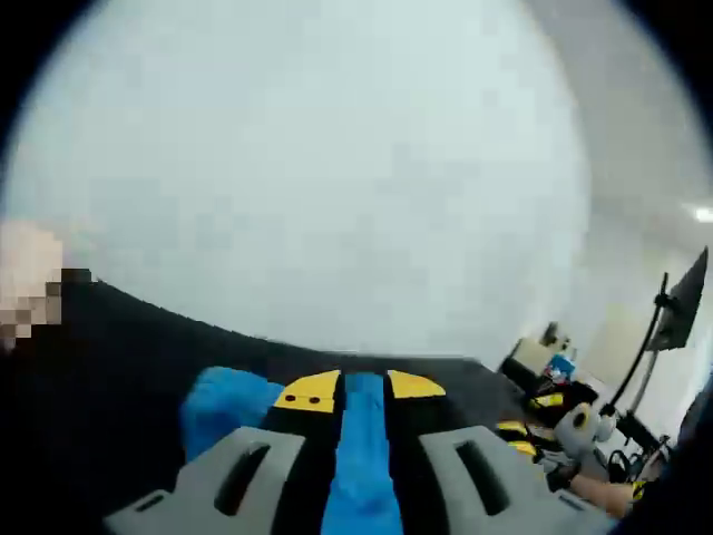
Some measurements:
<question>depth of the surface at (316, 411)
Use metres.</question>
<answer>About 0.075 m.</answer>
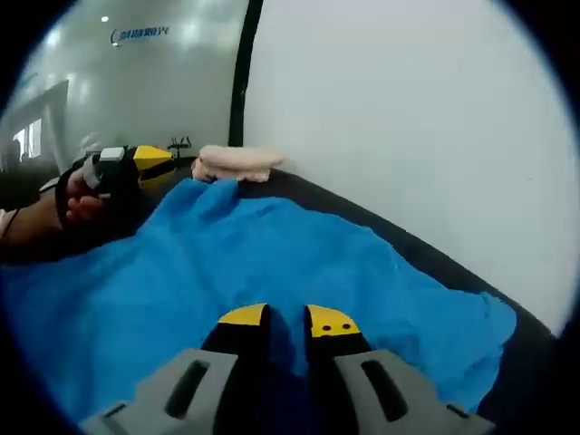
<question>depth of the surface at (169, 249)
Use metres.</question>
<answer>About 0.142 m.</answer>
